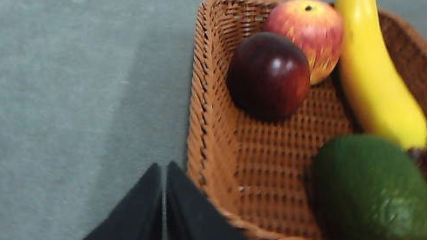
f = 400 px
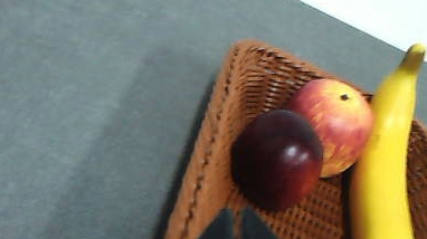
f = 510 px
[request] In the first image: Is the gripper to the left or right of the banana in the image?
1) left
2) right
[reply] 1)
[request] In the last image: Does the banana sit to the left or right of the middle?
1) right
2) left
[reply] 1)
